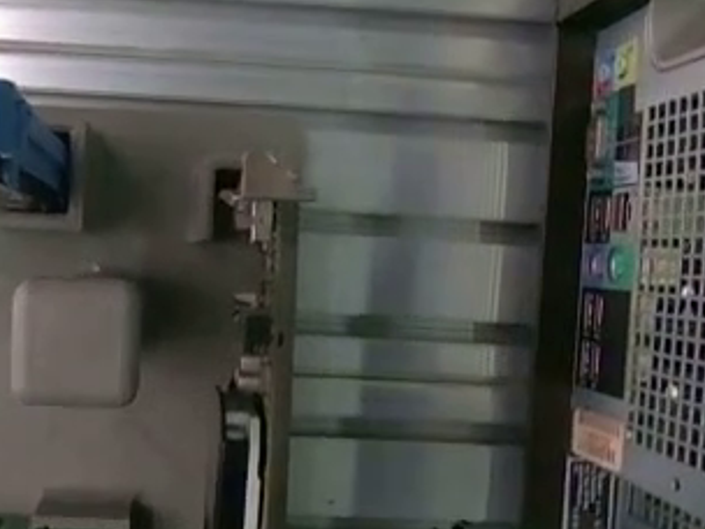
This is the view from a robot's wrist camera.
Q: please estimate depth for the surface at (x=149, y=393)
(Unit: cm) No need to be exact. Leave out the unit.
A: 34
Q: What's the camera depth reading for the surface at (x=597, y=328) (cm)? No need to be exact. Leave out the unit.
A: 35
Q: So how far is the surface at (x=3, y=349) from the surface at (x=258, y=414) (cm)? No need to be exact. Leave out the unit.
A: 12
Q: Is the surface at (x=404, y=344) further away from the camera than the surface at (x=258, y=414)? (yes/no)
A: yes
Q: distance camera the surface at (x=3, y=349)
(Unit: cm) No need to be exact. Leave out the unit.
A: 33
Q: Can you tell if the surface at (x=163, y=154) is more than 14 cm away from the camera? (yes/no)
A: yes
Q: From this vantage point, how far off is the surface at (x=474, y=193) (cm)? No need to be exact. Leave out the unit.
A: 37
